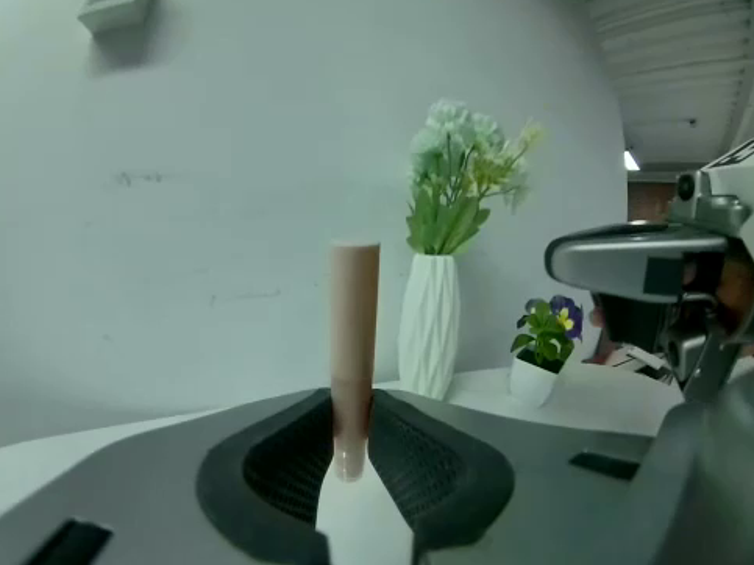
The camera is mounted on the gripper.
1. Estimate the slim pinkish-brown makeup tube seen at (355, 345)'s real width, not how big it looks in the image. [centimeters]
around 1.7 centimeters
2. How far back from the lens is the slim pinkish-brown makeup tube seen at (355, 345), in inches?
around 3.4 inches
